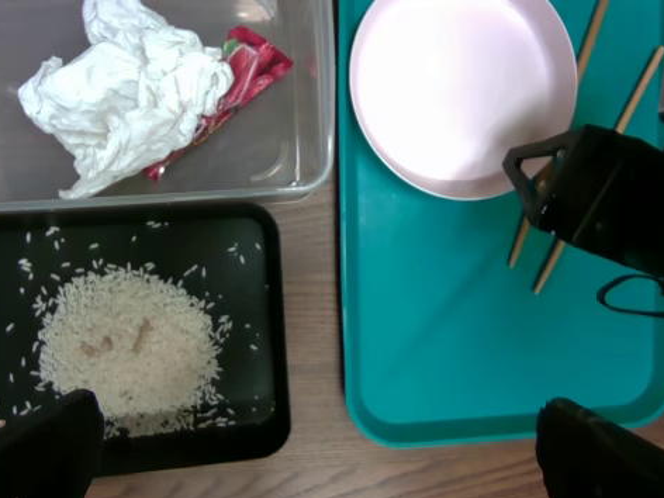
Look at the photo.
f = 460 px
Using top-left origin pixel coordinates, which of the chopstick at [635, 100] or the rice at [147, 367] has the maximum vertical coordinate?
the rice

If you traced a finger across the picture starting from its left side, would it hit the chopstick at [635, 100] after the rice at [147, 367]?
yes

Does a leftward nudge carry the chopstick at [635, 100] away from the centre or toward the centre of the image?
toward the centre

